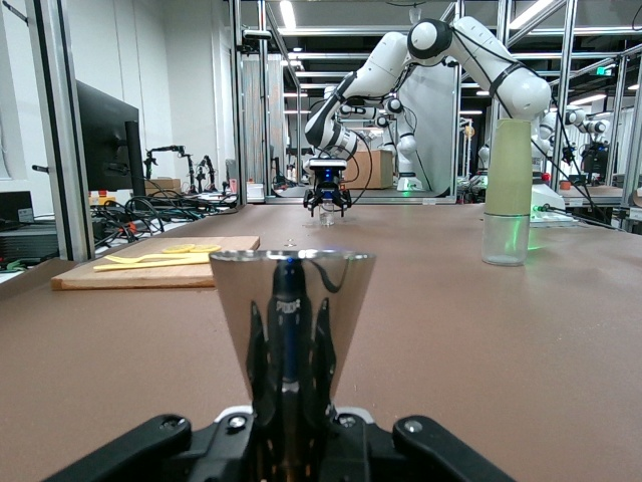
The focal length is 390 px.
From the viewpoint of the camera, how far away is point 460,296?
48.2cm

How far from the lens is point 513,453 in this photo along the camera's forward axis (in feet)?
0.700

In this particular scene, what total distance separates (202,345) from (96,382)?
8.7cm

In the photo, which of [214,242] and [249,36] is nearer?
[214,242]

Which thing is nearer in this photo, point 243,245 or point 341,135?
point 243,245

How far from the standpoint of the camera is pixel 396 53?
1136 mm

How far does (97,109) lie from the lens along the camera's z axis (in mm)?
1211

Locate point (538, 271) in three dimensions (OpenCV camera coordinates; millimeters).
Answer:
(332, 41, 599)

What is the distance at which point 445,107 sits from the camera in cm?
260.4

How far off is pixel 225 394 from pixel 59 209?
1.772 ft

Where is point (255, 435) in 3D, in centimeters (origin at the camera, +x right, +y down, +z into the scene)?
(-2.0, 5.4, 11.0)

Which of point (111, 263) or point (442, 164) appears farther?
point (442, 164)

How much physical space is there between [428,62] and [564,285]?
2.580 feet

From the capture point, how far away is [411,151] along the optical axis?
296.9 centimetres

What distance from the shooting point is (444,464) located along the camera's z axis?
0.096 metres

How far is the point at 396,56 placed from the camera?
1.139 m

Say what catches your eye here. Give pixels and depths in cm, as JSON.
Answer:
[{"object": "shiny metal cone cup", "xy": [292, 301], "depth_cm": 10.0}]

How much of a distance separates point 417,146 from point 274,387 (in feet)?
10.593
